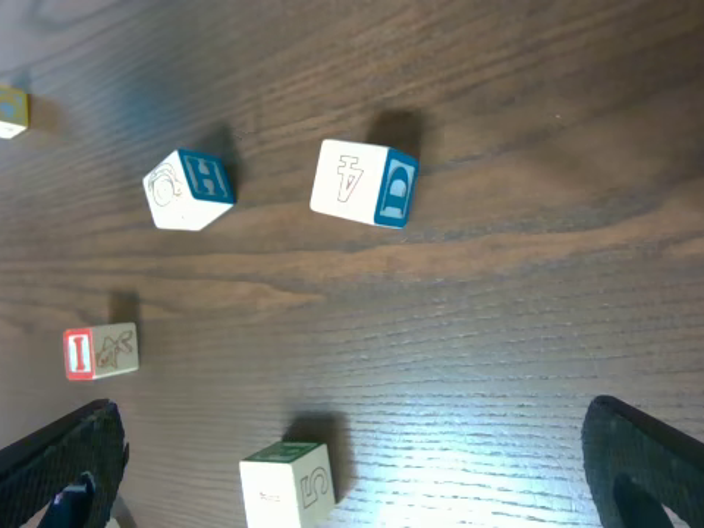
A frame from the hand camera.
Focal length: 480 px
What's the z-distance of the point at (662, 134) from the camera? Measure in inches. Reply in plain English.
I'd say 6.2 inches.
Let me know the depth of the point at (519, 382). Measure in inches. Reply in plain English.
Approximately 7.1 inches.
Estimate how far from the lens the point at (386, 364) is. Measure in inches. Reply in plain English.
I'd estimate 8.3 inches.
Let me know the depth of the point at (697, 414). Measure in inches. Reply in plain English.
Close to 6.0 inches.
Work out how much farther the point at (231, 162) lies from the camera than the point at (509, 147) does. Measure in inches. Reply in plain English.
That's about 2.9 inches.
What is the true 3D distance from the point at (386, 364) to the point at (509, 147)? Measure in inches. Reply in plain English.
The distance is about 4.1 inches.
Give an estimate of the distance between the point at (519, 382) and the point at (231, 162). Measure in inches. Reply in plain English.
Roughly 7.1 inches.
